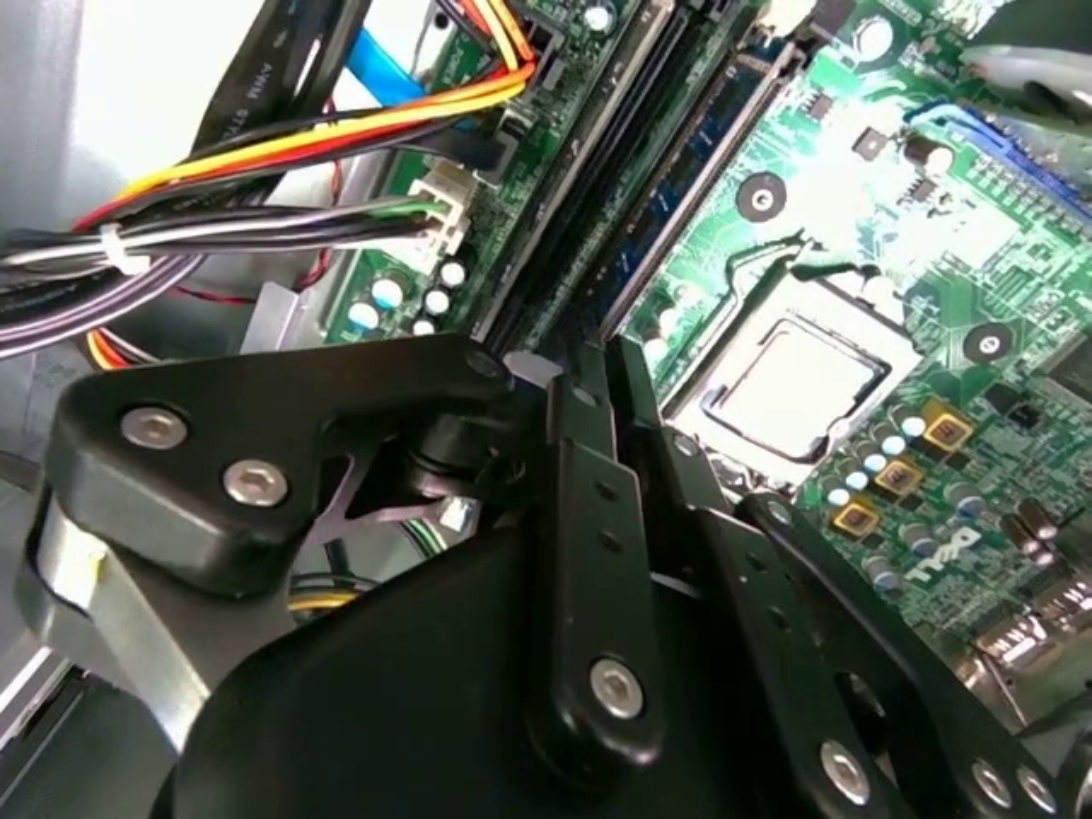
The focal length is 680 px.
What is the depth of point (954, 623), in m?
0.233
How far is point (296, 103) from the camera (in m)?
0.113
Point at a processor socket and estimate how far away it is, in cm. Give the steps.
Pixel: (806, 359)
Edges: (734, 459), (855, 298)
Span in pixels = √((855 − 734)² + (459 − 298)²) = 201 px
Actual span ≈ 5.5 cm
Depth = focal length × actual span / span in pixels = 680 × 5.5 / 201 = 18.6 cm
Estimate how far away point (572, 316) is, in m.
0.172
